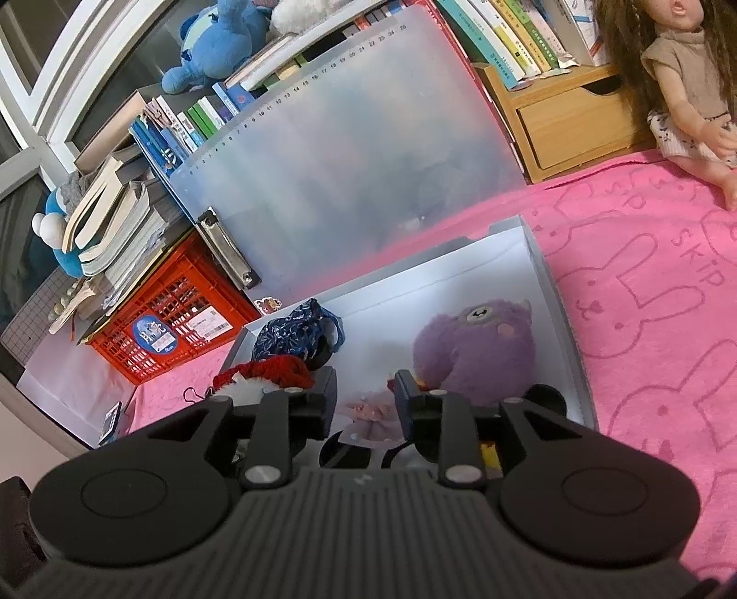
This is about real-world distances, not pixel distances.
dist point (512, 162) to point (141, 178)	0.41 metres
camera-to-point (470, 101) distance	0.26 metres
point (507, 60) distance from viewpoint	0.29 metres
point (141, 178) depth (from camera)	0.33 metres
